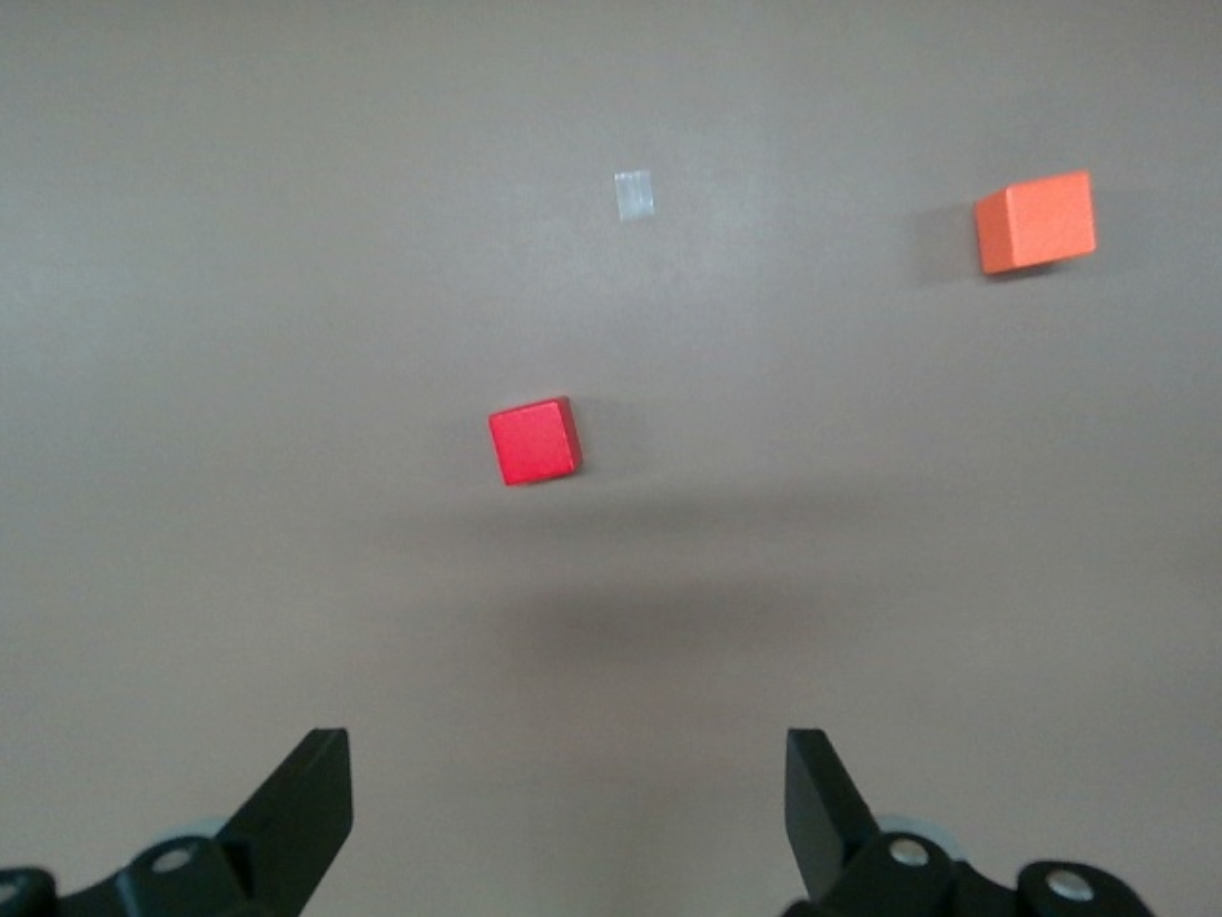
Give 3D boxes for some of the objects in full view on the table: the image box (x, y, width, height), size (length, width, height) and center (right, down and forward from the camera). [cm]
1. orange block: [976, 170, 120, 105]; [6.0, 5.1, 3.9]; [26.9, -15.0, 47.3] cm
2. red cube: [489, 397, 93, 88]; [5.2, 5.0, 4.7]; [-4.9, -1.3, 50.8] cm

